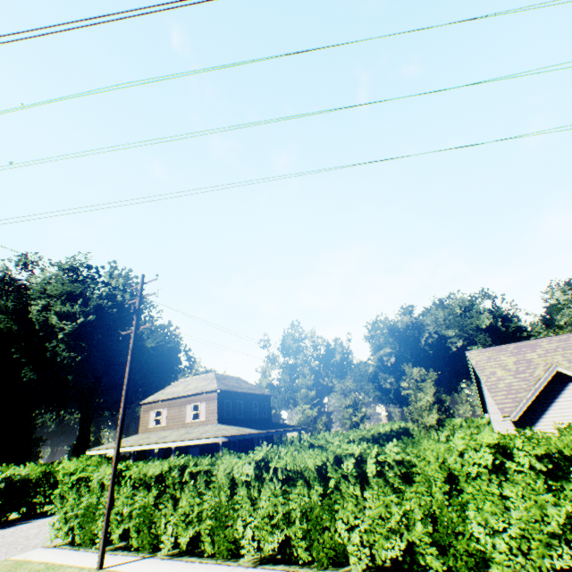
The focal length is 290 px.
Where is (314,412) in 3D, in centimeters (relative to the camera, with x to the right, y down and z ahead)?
(660, 2963, 6700)

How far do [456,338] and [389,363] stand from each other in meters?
18.2

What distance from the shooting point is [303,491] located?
31.3 feet

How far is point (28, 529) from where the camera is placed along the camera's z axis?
1734 centimetres

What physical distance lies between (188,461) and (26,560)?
311 inches

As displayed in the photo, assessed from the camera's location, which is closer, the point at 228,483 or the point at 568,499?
the point at 568,499

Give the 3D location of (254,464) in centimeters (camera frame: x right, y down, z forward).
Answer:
(-114, 640, 1027)

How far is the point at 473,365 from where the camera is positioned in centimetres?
1994

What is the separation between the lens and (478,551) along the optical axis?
7.32 meters

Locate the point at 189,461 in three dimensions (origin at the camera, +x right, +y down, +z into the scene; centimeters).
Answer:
(-396, 718, 1169)

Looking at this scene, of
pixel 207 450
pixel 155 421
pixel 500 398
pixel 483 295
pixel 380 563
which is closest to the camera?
pixel 380 563

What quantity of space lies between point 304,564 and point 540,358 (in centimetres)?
1849

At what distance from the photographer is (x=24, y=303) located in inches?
1955

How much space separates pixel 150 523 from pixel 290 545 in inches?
243

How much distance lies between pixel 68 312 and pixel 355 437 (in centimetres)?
4492

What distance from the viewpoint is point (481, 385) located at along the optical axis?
22562mm

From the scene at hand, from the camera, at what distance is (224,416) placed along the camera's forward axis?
27.2 metres

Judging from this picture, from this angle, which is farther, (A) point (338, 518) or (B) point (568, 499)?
(A) point (338, 518)

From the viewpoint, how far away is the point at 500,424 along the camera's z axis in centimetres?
1977

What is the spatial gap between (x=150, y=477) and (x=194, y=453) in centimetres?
1604

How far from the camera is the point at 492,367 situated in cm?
1902

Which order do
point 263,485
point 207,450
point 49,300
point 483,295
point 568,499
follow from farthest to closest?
1. point 483,295
2. point 49,300
3. point 207,450
4. point 263,485
5. point 568,499

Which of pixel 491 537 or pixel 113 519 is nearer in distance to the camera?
pixel 491 537
